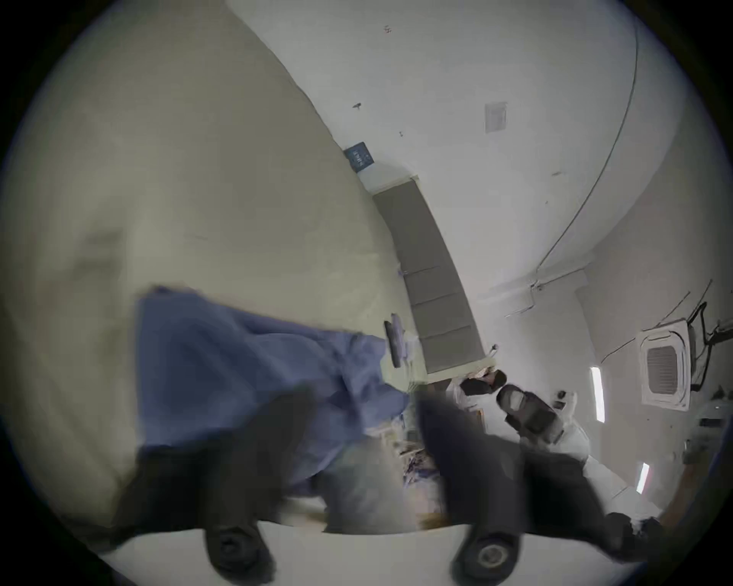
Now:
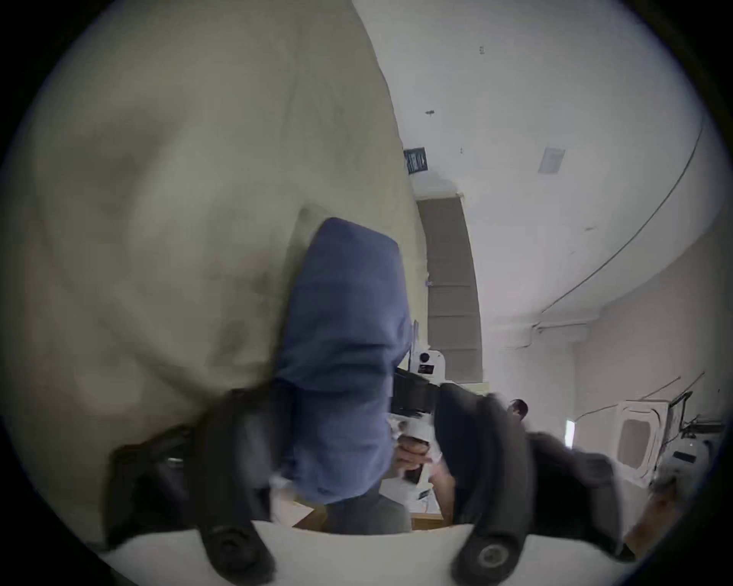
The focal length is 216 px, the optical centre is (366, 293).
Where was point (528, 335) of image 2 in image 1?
[529, 296]
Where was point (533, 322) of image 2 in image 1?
[531, 282]
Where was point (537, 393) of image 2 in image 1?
[552, 351]
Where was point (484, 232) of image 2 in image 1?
[451, 207]
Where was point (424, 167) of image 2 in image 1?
[370, 161]
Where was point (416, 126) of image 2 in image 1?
[348, 124]
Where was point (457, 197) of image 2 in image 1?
[412, 180]
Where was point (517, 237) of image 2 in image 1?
[485, 203]
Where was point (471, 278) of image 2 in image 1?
[444, 256]
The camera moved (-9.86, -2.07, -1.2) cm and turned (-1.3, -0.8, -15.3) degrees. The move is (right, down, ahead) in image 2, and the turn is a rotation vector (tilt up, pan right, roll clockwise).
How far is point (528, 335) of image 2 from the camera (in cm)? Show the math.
Match in image 1: (529, 296)
Lens distortion: too large to triangulate
Estimated depth ≈ 419.9 cm
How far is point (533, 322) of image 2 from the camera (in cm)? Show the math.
Match in image 1: (531, 282)
Lens distortion: too large to triangulate
Estimated depth ≈ 401.2 cm
